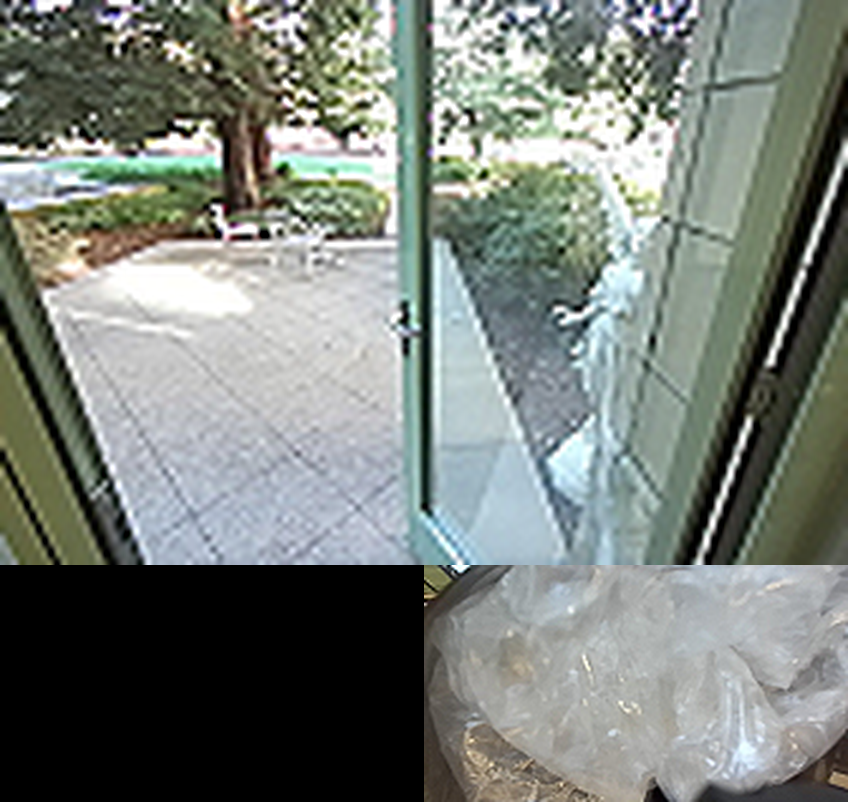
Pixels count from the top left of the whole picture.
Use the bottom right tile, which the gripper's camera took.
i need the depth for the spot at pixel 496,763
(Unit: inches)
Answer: The camera is 6.2 in from the spot at pixel 496,763.
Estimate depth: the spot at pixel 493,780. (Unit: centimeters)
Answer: I'd say 15.7 cm.
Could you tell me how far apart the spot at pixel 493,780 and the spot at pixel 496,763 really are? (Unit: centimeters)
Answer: approx 1.2 cm
